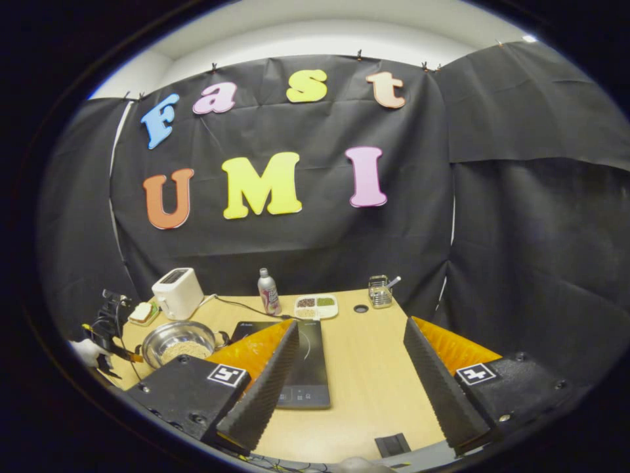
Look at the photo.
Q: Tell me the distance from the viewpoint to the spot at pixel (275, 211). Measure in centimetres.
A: About 86.9 cm
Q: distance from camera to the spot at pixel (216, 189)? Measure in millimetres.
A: About 844 mm
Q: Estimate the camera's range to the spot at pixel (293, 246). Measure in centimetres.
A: About 89.1 cm
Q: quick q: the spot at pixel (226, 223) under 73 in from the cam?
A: Yes
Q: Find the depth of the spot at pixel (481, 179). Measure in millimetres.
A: About 587 mm
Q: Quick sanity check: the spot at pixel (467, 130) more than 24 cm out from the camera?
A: Yes
